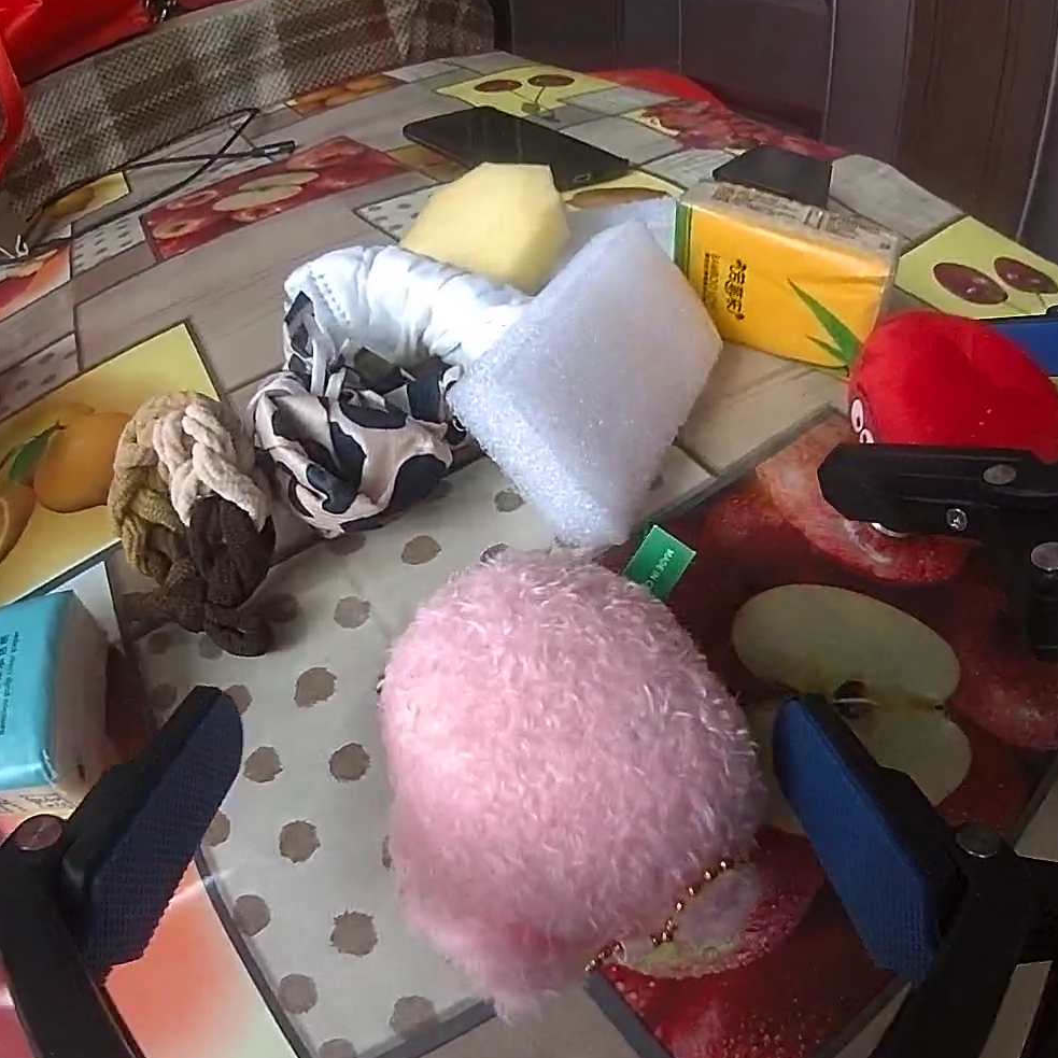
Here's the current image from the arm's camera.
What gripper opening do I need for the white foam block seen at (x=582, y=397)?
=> approx. 5.0cm
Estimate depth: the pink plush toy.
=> approx. 8.6cm
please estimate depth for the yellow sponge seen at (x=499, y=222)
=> approx. 20.8cm
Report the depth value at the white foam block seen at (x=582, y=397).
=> approx. 14.9cm
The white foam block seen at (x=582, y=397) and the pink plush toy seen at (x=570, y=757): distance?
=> approx. 8.8cm
